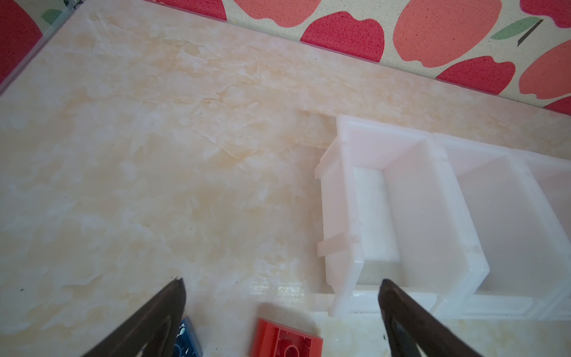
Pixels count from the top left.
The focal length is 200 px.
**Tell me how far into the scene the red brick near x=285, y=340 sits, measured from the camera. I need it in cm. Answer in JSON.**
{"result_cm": 17.8}

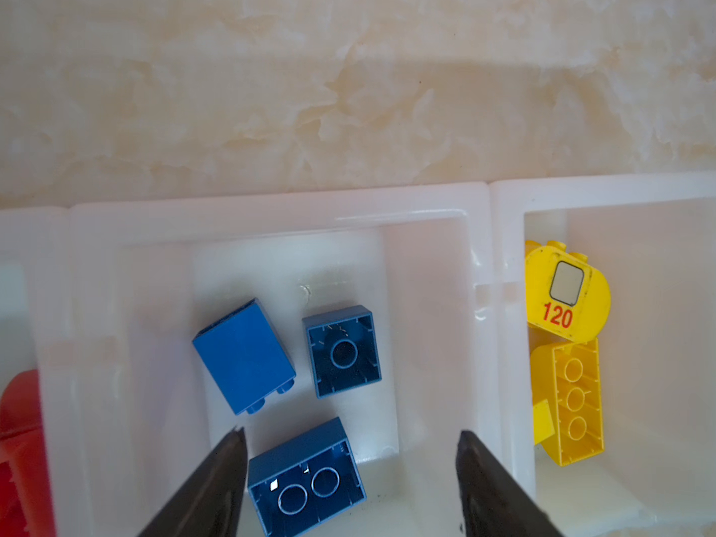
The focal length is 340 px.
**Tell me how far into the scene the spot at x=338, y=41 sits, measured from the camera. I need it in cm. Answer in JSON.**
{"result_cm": 17.2}

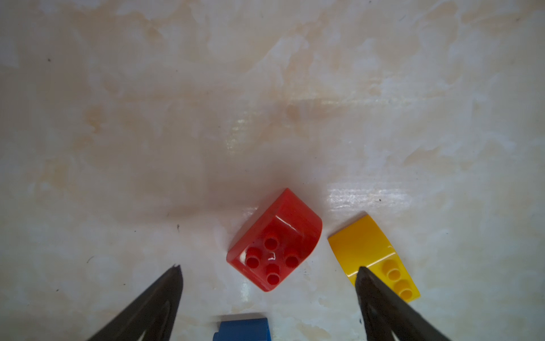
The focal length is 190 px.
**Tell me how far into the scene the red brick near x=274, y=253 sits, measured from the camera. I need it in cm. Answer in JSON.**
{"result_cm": 11.3}

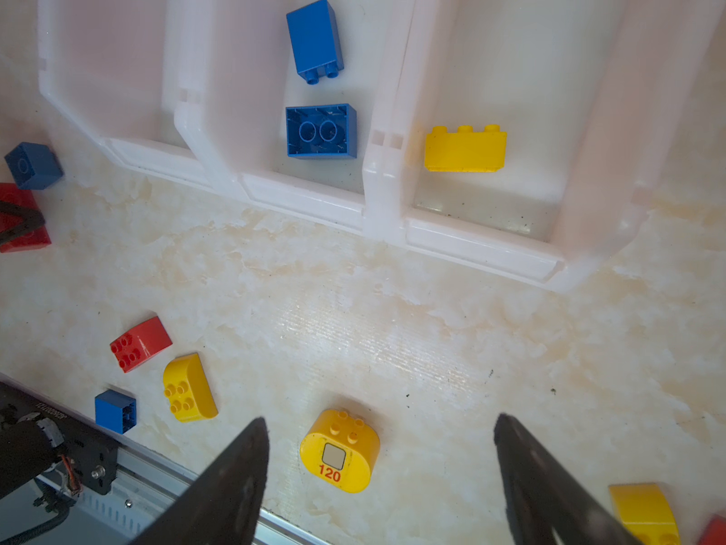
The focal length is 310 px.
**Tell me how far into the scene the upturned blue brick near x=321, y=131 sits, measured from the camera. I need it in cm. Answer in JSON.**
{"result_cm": 21.5}

